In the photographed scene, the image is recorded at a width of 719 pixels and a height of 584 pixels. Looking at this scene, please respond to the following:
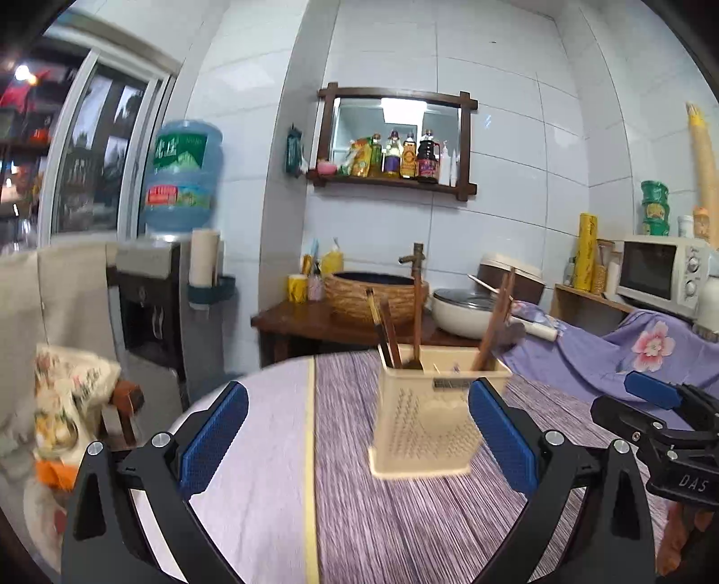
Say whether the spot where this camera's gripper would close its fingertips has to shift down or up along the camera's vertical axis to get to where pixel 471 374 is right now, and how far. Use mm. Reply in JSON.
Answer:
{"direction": "down", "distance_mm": 38}

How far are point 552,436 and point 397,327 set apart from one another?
842mm

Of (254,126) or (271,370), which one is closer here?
(271,370)

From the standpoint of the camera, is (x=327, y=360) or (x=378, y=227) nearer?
(x=327, y=360)

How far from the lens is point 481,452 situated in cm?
33.0

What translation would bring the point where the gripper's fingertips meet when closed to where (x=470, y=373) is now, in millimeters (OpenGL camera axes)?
(112, -38, -126)

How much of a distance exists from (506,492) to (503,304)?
0.244 meters

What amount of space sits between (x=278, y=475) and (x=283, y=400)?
17.0cm

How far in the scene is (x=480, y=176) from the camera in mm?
1104

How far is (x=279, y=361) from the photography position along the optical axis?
929mm

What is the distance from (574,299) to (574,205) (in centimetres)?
48.9

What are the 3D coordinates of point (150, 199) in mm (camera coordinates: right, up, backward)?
(-675, 333, -656)

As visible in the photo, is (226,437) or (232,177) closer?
(226,437)

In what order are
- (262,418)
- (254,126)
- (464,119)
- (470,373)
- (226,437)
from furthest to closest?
(464,119) > (254,126) > (262,418) > (470,373) > (226,437)

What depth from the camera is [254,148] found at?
831 millimetres

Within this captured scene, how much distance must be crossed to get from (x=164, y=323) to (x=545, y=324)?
1204 mm

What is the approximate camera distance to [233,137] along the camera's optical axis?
0.831 meters

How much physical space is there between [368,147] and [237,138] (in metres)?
0.558

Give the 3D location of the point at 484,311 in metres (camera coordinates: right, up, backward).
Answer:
(0.381, -0.027, -0.778)

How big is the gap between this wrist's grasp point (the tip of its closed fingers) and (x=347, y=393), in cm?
37.3

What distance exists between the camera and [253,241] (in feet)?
2.956

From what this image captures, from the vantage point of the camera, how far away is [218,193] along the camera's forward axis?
88.1 cm

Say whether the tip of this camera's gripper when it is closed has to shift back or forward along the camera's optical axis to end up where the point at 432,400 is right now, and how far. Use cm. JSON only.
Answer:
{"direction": "forward", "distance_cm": 12.9}

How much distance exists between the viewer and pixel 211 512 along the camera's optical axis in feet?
0.634

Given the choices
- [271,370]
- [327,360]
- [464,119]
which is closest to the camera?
[271,370]

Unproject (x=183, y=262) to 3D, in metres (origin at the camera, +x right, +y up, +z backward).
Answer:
(-0.523, 0.118, -0.697)

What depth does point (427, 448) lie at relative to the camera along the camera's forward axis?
0.912 feet
